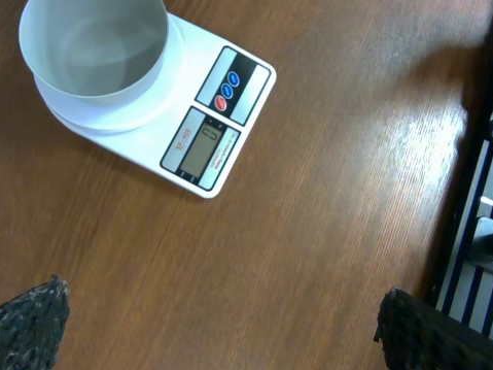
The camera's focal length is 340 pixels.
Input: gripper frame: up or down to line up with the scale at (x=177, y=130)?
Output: down
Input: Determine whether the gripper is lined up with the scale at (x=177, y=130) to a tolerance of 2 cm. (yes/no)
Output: no
